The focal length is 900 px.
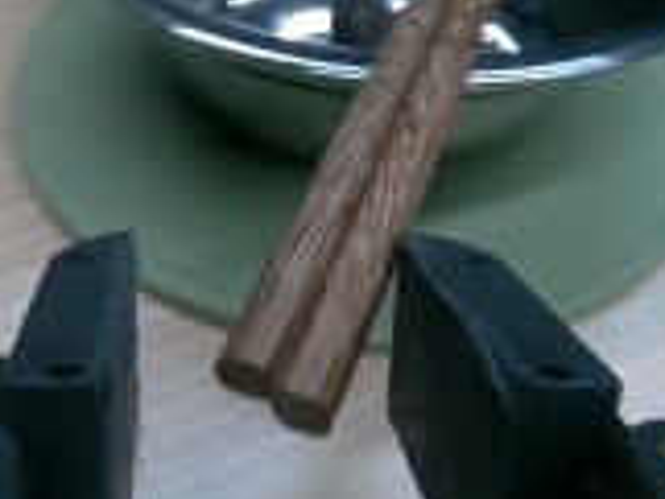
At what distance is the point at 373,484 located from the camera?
0.22m

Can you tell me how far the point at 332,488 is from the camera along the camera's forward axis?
0.22 metres

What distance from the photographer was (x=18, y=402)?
7.4 cm

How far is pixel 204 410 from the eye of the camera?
225mm

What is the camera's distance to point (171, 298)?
0.24 metres

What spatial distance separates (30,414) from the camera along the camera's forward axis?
0.242 ft

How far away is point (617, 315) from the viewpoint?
283mm
